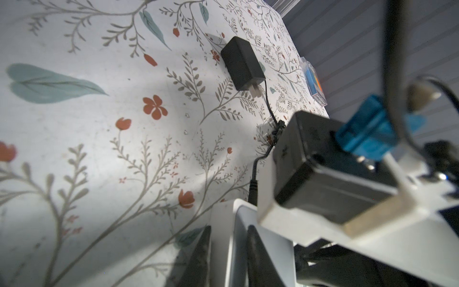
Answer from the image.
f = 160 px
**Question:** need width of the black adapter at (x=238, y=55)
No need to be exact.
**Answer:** 4 centimetres

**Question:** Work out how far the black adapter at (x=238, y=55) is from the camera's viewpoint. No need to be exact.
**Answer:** 18 centimetres

